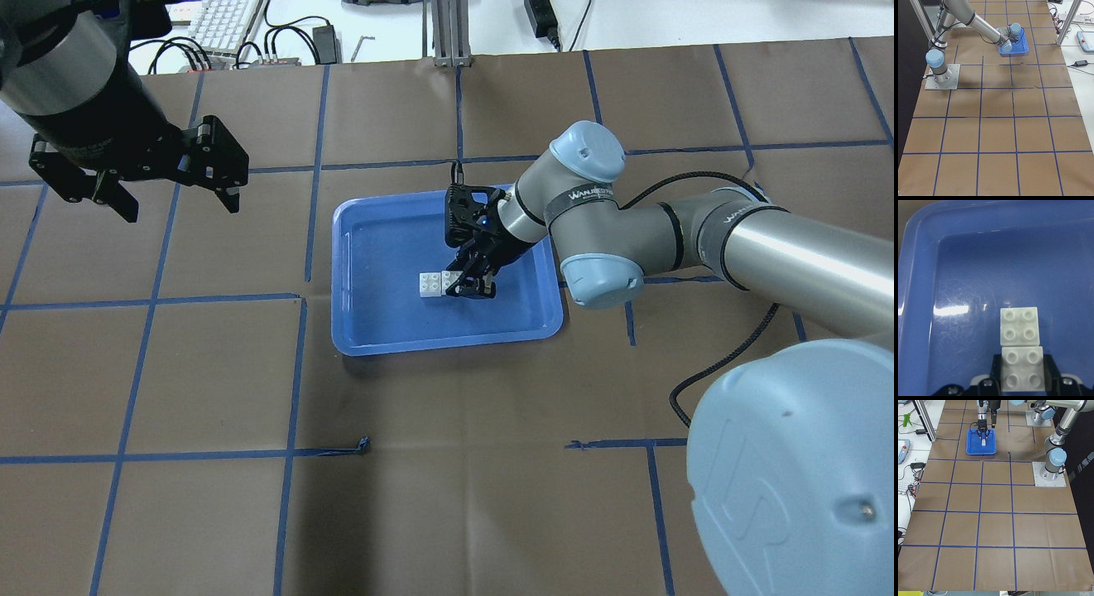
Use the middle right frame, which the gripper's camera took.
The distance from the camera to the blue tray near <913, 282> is 187 mm.
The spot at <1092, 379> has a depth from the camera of 150 mm.
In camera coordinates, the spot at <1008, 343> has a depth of 152 mm.
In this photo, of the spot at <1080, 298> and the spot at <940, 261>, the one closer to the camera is the spot at <1080, 298>.
